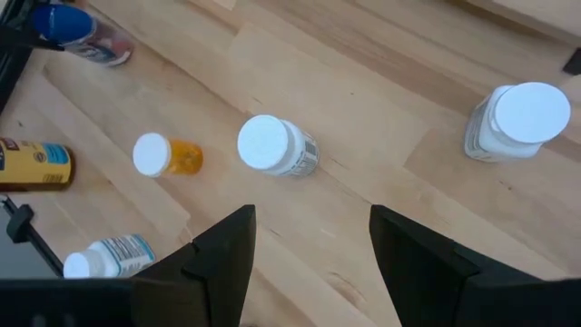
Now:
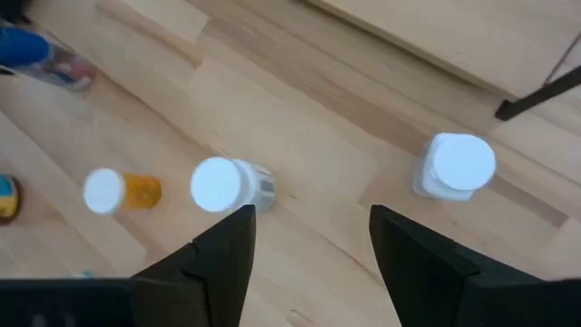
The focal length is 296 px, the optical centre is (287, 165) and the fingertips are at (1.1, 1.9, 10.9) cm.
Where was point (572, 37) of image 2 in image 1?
out of view
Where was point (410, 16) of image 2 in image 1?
out of view
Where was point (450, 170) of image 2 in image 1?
[515, 122]
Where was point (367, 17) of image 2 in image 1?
out of view
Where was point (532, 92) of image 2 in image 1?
out of view
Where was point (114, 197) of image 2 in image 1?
[161, 160]
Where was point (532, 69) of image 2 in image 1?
out of view
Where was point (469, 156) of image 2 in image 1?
[539, 105]
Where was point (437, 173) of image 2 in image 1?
[498, 125]
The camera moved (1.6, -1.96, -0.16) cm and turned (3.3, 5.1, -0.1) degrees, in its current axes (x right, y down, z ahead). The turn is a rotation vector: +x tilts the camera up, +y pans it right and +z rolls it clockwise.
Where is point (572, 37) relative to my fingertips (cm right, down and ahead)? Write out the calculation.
In image 1: out of view, so can't triangulate
Estimated depth ~ 22.5 cm
Right of the camera ~ 21.9 cm
Down from the camera ~ -9.8 cm
Offset = (right, down, depth) - fingertips = (21.9, -9.8, 22.5) - (1.1, 1.9, 10.9) = (20.8, -11.7, 11.6) cm
Between the fingers? no
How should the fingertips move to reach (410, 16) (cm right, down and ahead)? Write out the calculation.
In image 1: out of view, so can't triangulate
Estimated depth ~ 25.8 cm
Right of the camera ~ 10.9 cm
Down from the camera ~ -13.1 cm
Offset = (right, down, depth) - fingertips = (10.9, -13.1, 25.8) - (1.1, 1.9, 10.9) = (9.8, -15.0, 14.9) cm
Between the fingers? no
